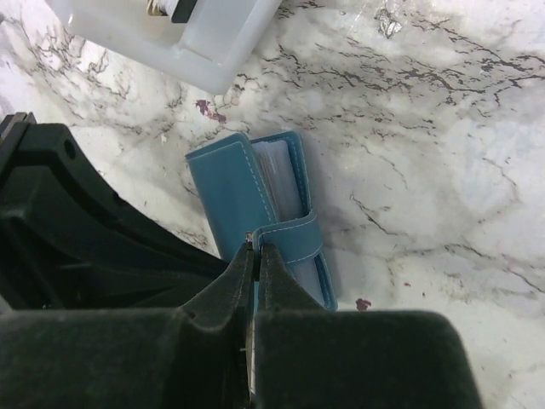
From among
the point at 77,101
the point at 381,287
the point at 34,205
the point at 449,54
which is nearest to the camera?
the point at 34,205

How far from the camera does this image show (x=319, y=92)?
164 millimetres

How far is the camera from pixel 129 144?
25.8 cm

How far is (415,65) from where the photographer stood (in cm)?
13.8

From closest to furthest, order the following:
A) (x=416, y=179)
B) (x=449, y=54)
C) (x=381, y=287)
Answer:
(x=449, y=54)
(x=416, y=179)
(x=381, y=287)

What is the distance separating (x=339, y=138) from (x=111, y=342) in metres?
0.150

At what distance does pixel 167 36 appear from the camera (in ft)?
0.457

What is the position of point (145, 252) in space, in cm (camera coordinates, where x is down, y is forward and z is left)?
(2.1, 15.0, 5.9)

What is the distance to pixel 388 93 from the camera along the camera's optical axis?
5.78 inches

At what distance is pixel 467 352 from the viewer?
0.164 meters

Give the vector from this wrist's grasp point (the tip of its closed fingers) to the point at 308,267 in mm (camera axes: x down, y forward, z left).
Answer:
(13, 28, -24)

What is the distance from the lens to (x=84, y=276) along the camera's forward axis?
144 millimetres

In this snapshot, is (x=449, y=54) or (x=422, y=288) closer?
(x=449, y=54)

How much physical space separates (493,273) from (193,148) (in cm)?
18.2

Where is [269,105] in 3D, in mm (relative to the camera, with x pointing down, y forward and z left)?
(-55, 181, 3)

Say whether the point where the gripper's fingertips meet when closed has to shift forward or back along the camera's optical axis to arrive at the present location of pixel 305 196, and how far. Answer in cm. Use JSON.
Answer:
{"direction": "forward", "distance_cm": 2.0}

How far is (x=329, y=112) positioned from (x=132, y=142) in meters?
0.165

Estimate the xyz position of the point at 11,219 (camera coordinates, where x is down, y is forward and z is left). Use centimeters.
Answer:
(0.4, 10.1, 8.1)

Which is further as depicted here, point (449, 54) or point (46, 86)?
point (46, 86)

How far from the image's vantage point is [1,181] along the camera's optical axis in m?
0.107

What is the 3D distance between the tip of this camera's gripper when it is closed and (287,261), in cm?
1.4

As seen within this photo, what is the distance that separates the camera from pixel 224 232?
0.598 ft

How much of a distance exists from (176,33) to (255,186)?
0.073m

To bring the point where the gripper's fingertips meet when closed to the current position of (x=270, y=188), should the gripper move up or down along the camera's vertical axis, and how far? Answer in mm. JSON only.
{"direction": "up", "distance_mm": 28}

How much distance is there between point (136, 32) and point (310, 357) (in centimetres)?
14.5

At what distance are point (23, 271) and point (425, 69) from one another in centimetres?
17.0

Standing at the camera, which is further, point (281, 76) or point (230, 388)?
point (281, 76)
